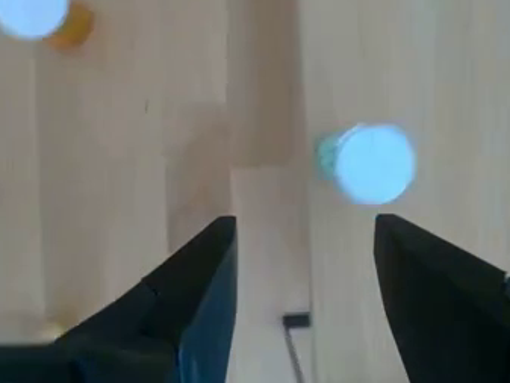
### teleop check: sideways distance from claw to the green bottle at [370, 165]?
Right: 2.8 cm

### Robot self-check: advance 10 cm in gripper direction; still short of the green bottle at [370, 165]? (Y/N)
N

